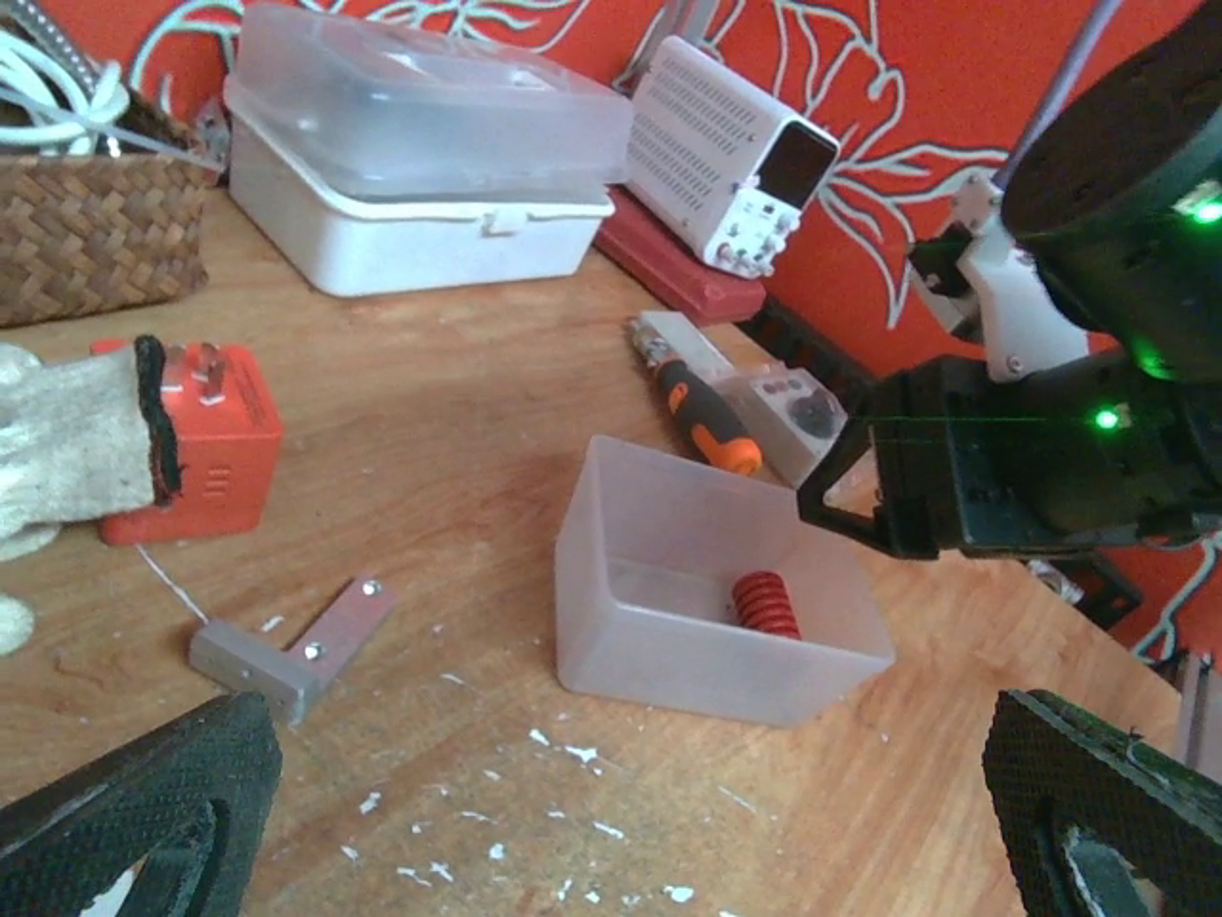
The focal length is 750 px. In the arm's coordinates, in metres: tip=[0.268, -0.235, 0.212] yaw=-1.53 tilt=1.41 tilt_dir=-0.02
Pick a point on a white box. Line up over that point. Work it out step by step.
White box: at (354, 247)
Going straight down, the gripper lands: below the image
Gap right in the image ≈ -0.132 m
Gap up in the image ≈ 0.395 m
Image right, in the arm's axes = (cos(yaw), sin(yaw)) = (cos(-1.53), sin(-1.53)) = (0.041, -0.999)
Image up, in the arm's axes = (-sin(yaw), cos(yaw)) = (0.999, 0.041)
Move = gap right × image right + gap up × image up = -0.132 × (0.041, -0.999) + 0.395 × (0.999, 0.041) = (0.389, 0.148) m
Goal = tip + move = (0.268, -0.235) + (0.389, 0.148) = (0.657, -0.087) m
Length of the move = √(0.389² + 0.148²) = 0.416 m
Lined up already (within 0.02 m)? 0.416 ≥ 0.02, so no
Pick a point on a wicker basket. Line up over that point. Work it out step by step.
Wicker basket: at (100, 230)
Going straight down, the gripper lands: below the image
Gap right in the image ≈ -0.222 m
Gap up in the image ≈ 0.286 m
Image right, in the arm's axes = (cos(yaw), sin(yaw)) = (cos(-1.53), sin(-1.53)) = (0.041, -0.999)
Image up, in the arm's axes = (-sin(yaw), cos(yaw)) = (0.999, 0.041)
Move = gap right × image right + gap up × image up = -0.222 × (0.041, -0.999) + 0.286 × (0.999, 0.041) = (0.277, 0.234) m
Goal = tip + move = (0.268, -0.235) + (0.277, 0.234) = (0.545, -0.001) m
Length of the move = √(0.277² + 0.234²) = 0.363 m
Lined up already (within 0.02 m)? 0.363 ≥ 0.02, so no
